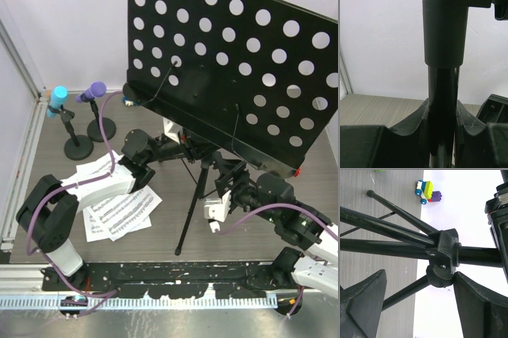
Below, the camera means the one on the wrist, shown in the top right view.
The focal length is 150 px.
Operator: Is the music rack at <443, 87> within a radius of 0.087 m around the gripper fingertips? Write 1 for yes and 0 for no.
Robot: 1
